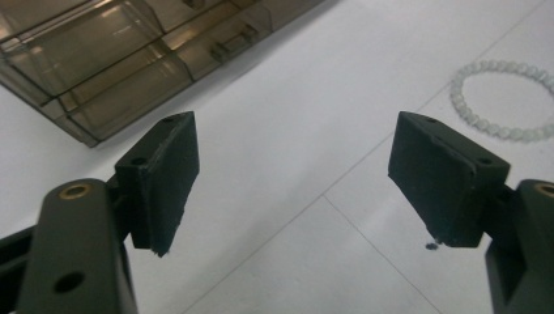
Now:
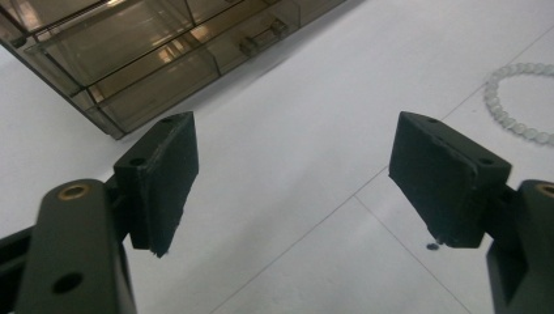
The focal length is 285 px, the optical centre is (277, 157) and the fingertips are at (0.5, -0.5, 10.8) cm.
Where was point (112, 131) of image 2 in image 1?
[85, 139]
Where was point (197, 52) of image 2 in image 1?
[170, 59]
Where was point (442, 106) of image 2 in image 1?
[409, 105]
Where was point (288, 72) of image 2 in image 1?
[261, 76]
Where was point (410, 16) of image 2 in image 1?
[380, 17]
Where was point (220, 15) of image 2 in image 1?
[191, 21]
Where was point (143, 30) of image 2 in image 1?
[116, 38]
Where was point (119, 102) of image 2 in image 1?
[91, 110]
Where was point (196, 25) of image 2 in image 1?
[166, 33]
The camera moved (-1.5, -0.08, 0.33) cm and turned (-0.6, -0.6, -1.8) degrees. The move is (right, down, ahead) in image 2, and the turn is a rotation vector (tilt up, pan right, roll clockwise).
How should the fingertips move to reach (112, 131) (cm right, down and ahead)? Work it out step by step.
In image 1: (85, 139)
Lens distortion: small
Without the rotation = (85, 139) rotated by (0.6, 0.6, 1.8) degrees = (90, 130)
Parallax in x = 90 − 112 = -22 px
Pixels from centre = 90 − 277 = -187 px
Depth = (focal length × move right − pixels from centre × move ahead) ÷ parallax = (285 × (-1.5) − (-187) × 0.33) ÷ (-22) = (-427.5 − (-61.71)) ÷ (-22) = -365.79 ÷ (-22) = 16.6 cm
Right of the camera = (x − centre x) × depth ÷ focal length = (112 − 277) × 16.6 ÷ 285 = -9.6 cm
Down from the camera = (y − centre y) × depth ÷ focal length = (131 − 157) × 16.6 ÷ 285 = -1.5 cm
From the fingertips = (right, down, depth) − fingertips = (-9.6, -1.5, 16.6) − (0.5, -0.5, 10.8) = (-10.1, -1.0, 5.8) cm
Between the fingers? no
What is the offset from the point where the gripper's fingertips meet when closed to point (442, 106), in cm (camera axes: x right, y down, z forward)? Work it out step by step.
In image 1: (409, 105)
Lens distortion: small
Without the rotation = (409, 105) rotated by (0.6, 0.6, 1.8) degrees = (415, 106)
Parallax in x = 415 − 442 = -27 px
Pixels from centre = 415 − 277 = 138 px
Depth = (focal length × move right − pixels from centre × move ahead) ÷ parallax = (285 × (-1.5) − 138 × 0.33) ÷ (-27) = (-427.5 − 45.54) ÷ (-27) = -473.04 ÷ (-27) = 17.5 cm
Right of the camera = (x − centre x) × depth ÷ focal length = (442 − 277) × 17.5 ÷ 285 = 10.1 cm
Down from the camera = (y − centre y) × depth ÷ focal length = (106 − 157) × 17.5 ÷ 285 = -3.1 cm
From the fingertips = (right, down, depth) − fingertips = (10.1, -3.1, 17.5) − (0.5, -0.5, 10.8) = (9.6, -2.6, 6.7) cm
Between the fingers? no
